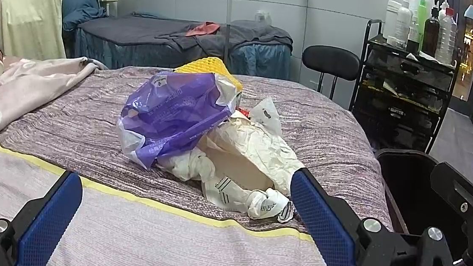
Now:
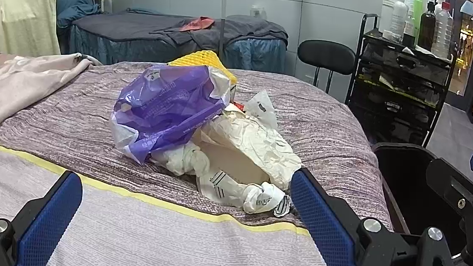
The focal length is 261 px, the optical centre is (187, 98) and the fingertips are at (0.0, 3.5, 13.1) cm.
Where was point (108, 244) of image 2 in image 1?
[115, 248]
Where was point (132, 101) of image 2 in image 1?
[139, 107]
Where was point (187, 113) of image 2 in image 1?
[194, 120]
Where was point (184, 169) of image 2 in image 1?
[190, 175]
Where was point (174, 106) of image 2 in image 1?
[180, 113]
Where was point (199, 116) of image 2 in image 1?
[205, 122]
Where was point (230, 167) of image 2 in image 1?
[236, 173]
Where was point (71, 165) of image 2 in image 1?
[78, 170]
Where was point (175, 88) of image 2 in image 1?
[181, 94]
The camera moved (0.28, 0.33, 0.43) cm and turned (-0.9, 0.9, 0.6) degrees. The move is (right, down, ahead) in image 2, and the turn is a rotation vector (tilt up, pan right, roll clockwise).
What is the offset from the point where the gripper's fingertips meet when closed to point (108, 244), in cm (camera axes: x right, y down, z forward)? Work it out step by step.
Match in image 1: (115, 248)
Lens distortion: too large to triangulate
Depth ≈ 19.5 cm
Right of the camera ≈ -6.9 cm
Down from the camera ≈ 12.8 cm
From the fingertips = (right, down, depth) - fingertips = (-6.9, 12.8, 19.5) - (0.0, 3.5, 13.1) = (-6.9, 9.3, 6.4) cm
If I closed now, would that point be between the fingertips? no
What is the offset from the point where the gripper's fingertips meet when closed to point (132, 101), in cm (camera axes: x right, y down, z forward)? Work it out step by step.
Match in image 1: (139, 107)
Lens distortion: small
Corrected for the turn = (139, 107) rotated by (0.9, -0.9, -0.6) degrees = (135, 103)
Parallax in x = 135 - 132 = 3 px, too small to triangulate
Depth ≈ 32.0 cm
Right of the camera ≈ -6.9 cm
Down from the camera ≈ 0.4 cm
From the fingertips = (right, down, depth) - fingertips = (-6.9, 0.4, 32.0) - (0.0, 3.5, 13.1) = (-6.9, -3.1, 18.9) cm
If I closed now, would that point be between the fingertips? no
